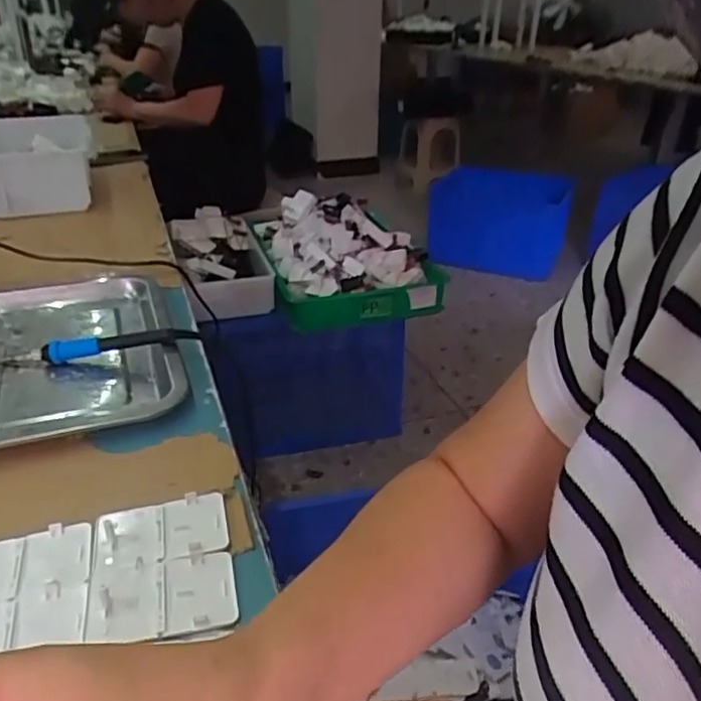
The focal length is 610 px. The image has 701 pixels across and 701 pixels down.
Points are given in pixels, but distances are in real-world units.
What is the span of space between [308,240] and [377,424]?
0.635 metres

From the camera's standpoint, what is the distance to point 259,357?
1.538 m

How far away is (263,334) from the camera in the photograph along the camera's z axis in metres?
1.501

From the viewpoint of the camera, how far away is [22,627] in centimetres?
35.2

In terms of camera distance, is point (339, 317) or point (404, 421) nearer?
point (339, 317)

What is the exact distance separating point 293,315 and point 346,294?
0.143 m

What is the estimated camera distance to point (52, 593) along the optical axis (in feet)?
1.212

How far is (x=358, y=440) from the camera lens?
191.1 cm

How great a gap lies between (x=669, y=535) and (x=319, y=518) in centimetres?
87.1

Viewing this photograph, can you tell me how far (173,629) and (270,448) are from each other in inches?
54.91

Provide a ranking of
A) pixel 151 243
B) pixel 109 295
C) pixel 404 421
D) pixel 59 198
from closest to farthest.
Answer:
pixel 109 295
pixel 151 243
pixel 59 198
pixel 404 421

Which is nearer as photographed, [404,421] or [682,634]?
[682,634]

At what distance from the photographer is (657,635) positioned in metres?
0.210

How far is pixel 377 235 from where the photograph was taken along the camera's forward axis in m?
1.642

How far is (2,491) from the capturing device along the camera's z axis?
48.5 centimetres

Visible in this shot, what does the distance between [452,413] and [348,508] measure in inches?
38.37

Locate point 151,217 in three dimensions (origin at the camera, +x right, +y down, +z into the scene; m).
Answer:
(-0.336, -0.225, 1.022)

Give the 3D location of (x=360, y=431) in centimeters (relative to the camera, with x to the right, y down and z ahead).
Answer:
(3.0, 25.4, 190.4)

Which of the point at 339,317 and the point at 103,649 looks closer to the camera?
the point at 103,649

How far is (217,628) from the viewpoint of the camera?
0.353 meters

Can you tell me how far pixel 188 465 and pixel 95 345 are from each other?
175 millimetres

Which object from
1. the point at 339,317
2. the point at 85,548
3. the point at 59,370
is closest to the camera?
the point at 85,548

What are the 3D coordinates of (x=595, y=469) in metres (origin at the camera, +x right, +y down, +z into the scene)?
(0.098, 0.048, 0.244)
